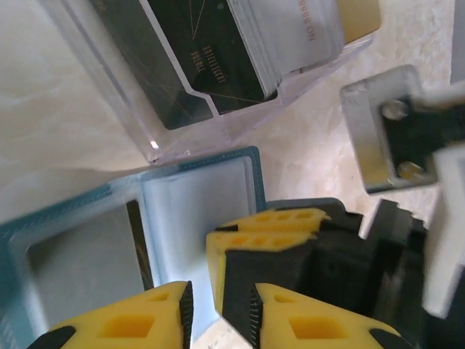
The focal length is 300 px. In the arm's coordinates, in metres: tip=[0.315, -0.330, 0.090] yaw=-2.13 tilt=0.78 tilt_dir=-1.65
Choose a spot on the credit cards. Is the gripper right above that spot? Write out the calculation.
Credit cards: pixel (209, 69)
Going straight down, the gripper lands at: (125, 242)
Gap right in the picture ≈ 0.017 m
Gap up in the picture ≈ 0.076 m
Picture right, in the arm's axes = (cos(yaw), sin(yaw)) = (cos(-2.13), sin(-2.13)) = (-0.531, -0.848)
Picture up, in the arm's axes = (-sin(yaw), cos(yaw)) = (0.848, -0.531)
Move = gap right × picture right + gap up × picture up = 0.017 × (-0.531, -0.848) + 0.076 × (0.848, -0.531) = (0.055, -0.055) m
Target = tip + move = (0.315, -0.330) + (0.055, -0.055) = (0.370, -0.385) m
Length of the move = √(0.055² + (-0.055)²) = 0.078 m
Lined up (within 0.02 m)? 0.078 ≥ 0.02, so no
